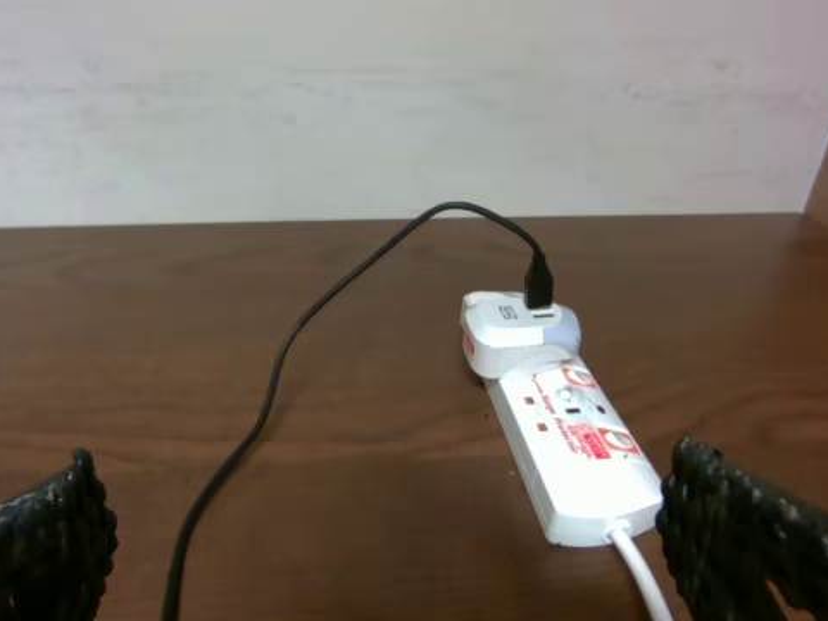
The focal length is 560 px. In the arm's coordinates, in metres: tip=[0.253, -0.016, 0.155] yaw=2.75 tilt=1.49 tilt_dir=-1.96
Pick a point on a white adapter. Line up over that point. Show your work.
White adapter: pixel (513, 325)
Spot straight below the gripper: below the image
Error right in the image ≈ 0.081 m
Error up in the image ≈ 0.223 m
Image right, in the arm's axes = (cos(yaw), sin(yaw)) = (cos(2.75), sin(2.75)) = (-0.924, 0.382)
Image up, in the arm's axes = (-sin(yaw), cos(yaw)) = (-0.382, -0.924)
Move = error right × image right + error up × image up = 0.081 × (-0.924, 0.382) + 0.223 × (-0.382, -0.924) = (-0.160, -0.175) m
New position = tip + move = (0.253, -0.016) + (-0.160, -0.175) = (0.093, -0.191) m
Length of the move = √((-0.160)² + (-0.175)²) = 0.237 m
Lined up before the move (within 0.02 m)? 0.237 ≥ 0.02, so no
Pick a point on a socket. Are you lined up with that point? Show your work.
Socket: pixel (575, 444)
Spot straight below the gripper: below the image
Error right in the image ≈ 0.103 m
Error up in the image ≈ 0.154 m
Image right, in the arm's axes = (cos(yaw), sin(yaw)) = (cos(2.75), sin(2.75)) = (-0.924, 0.382)
Image up, in the arm's axes = (-sin(yaw), cos(yaw)) = (-0.382, -0.924)
Move = error right × image right + error up × image up = 0.103 × (-0.924, 0.382) + 0.154 × (-0.382, -0.924) = (-0.154, -0.103) m
New position = tip + move = (0.253, -0.016) + (-0.154, -0.103) = (0.099, -0.119) m
Length of the move = √((-0.154)² + (-0.103)²) = 0.185 m
Lined up (within 0.02 m)? 0.185 ≥ 0.02, so no
